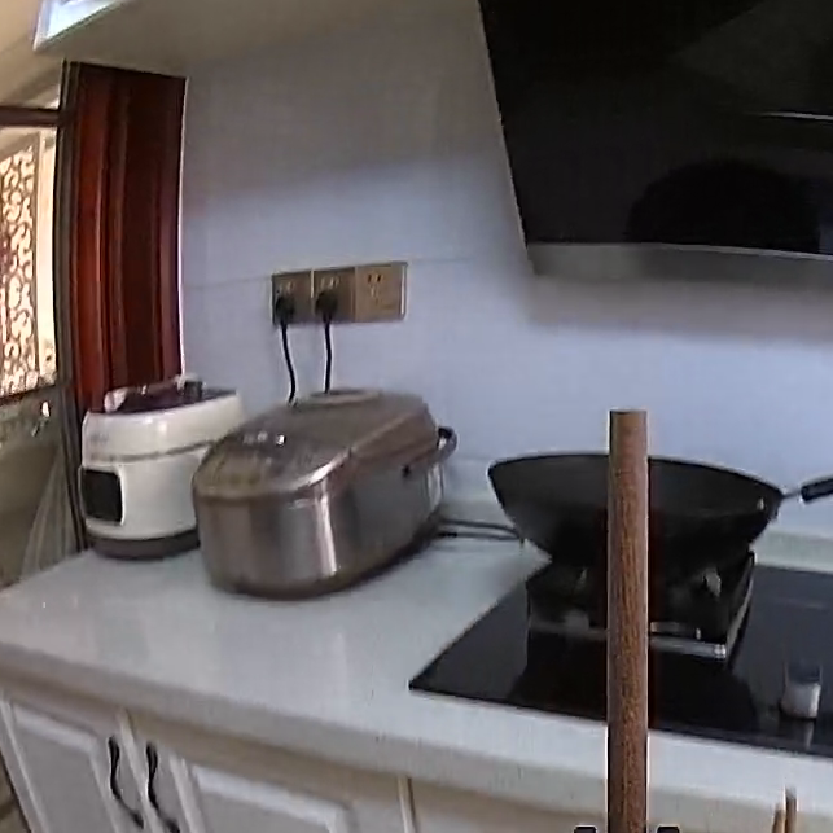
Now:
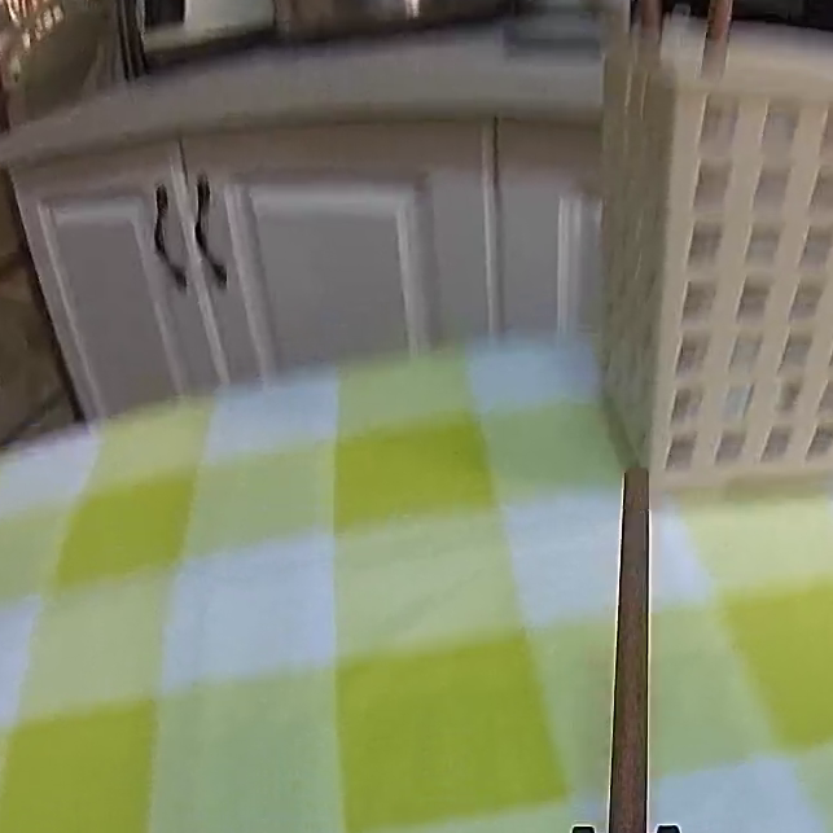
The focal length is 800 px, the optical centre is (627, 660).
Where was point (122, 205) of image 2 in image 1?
[77, 734]
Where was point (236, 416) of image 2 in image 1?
out of view
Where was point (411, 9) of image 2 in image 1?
[328, 576]
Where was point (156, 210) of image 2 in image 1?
[109, 756]
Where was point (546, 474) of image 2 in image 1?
out of view
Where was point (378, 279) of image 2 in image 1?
out of view
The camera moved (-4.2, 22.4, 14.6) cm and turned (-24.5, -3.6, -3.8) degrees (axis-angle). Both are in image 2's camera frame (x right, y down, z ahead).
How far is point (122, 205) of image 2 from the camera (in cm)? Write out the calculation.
In image 1: (77, 734)
Lens distortion: too large to triangulate
Depth ≈ 66.9 cm
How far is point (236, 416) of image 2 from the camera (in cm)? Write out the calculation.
In image 1: out of view, so can't triangulate
Depth ≈ 29.6 cm
